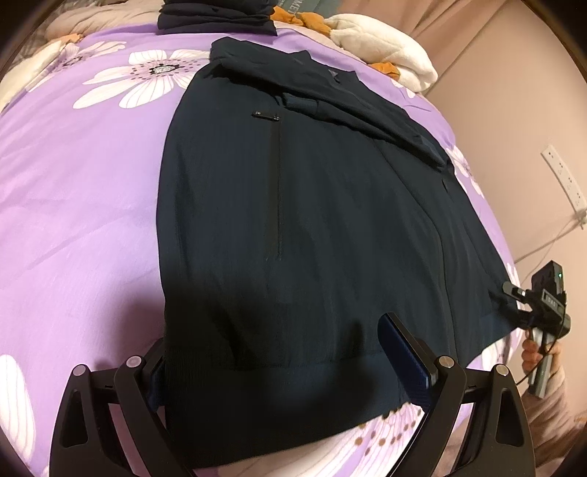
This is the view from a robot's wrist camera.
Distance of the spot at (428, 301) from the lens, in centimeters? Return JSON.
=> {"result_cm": 16}
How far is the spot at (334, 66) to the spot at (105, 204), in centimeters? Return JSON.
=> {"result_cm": 65}
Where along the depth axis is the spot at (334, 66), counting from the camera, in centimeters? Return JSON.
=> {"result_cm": 46}
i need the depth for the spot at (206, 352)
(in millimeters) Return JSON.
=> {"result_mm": 88}
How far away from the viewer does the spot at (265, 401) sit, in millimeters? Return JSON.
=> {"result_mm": 89}
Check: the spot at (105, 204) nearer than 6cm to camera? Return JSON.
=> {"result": false}
